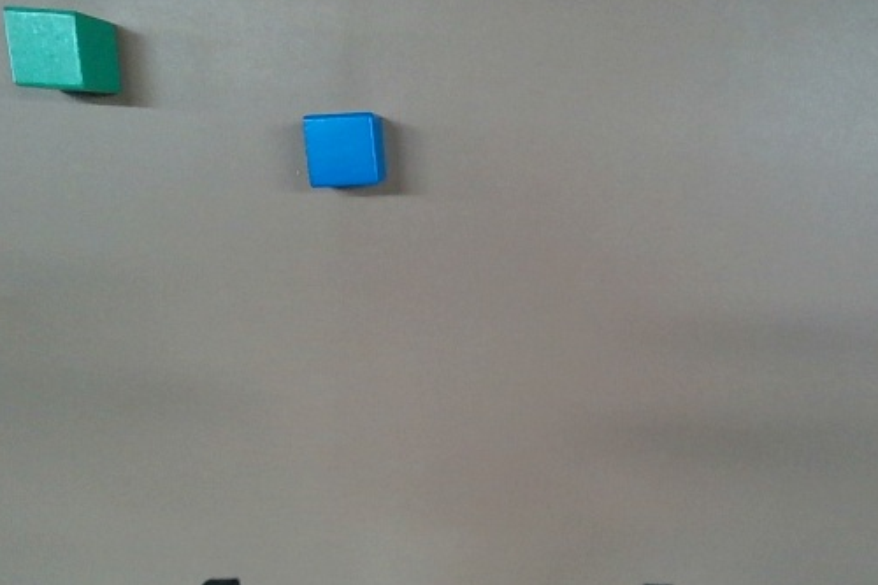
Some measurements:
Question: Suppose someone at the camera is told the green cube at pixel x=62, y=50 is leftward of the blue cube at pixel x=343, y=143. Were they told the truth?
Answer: yes

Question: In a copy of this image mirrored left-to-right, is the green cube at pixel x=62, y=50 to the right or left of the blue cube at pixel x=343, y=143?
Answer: right

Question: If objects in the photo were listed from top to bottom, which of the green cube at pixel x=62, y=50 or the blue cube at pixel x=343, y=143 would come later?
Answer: the blue cube

